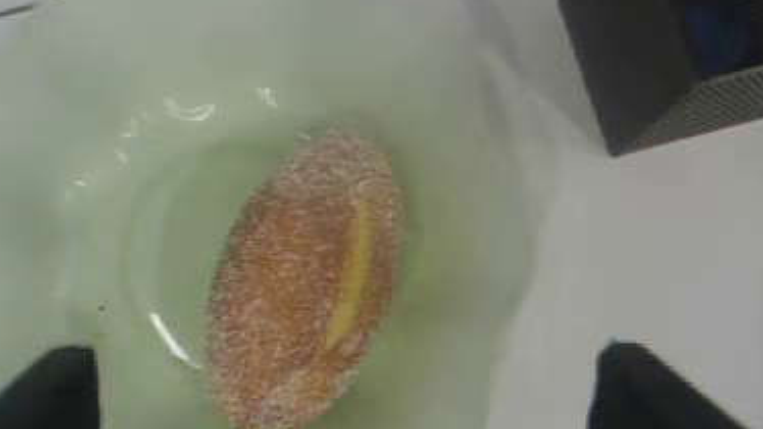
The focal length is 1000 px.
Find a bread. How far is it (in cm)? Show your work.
Pixel: (300, 293)
Opposite edges: (235, 426), (369, 144)
Span in pixels = √((369 - 235)² + (426 - 144)²) = 312 px
True span ≈ 11.0 cm
Distance = focal length · true span / span in pixels = 1000 · 11.0 / 312 = 35.3 cm
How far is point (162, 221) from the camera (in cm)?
39.7
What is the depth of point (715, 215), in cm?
39.5
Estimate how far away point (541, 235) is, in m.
0.395
